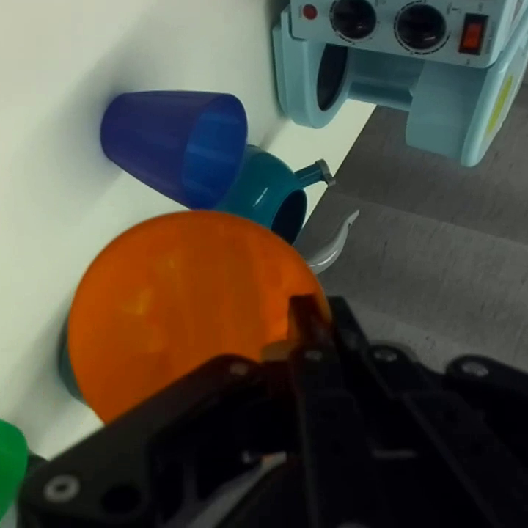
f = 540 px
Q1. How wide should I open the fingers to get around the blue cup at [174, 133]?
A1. approximately 0.066 m

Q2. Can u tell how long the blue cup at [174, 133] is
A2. approximately 0.099 m

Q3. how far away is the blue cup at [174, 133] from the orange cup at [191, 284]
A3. approximately 0.171 m

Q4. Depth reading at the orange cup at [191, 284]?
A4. approximately 0.178 m

